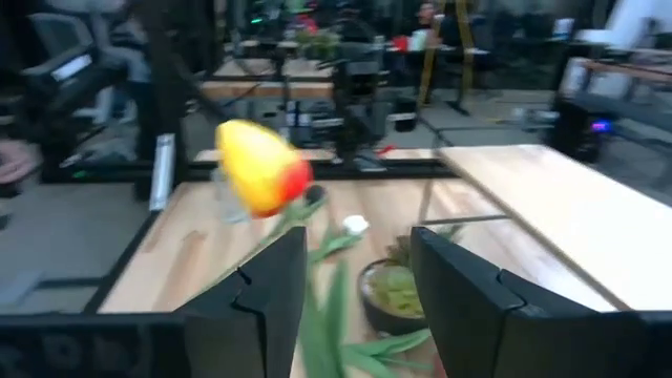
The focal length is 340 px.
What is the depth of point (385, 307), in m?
0.356
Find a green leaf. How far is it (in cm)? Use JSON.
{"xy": [395, 344], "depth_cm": 36.0}
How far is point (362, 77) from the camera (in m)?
0.541
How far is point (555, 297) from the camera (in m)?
0.063
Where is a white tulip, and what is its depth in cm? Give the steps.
Position in the image: (355, 225)
Edge pixels: (342, 225), (369, 225)
Size in the image = 369 - 342 = 27 px
Real size ≈ 4.6 cm
Depth = focal length × real size / size in the image = 340 × 4.6 / 27 = 57.9 cm
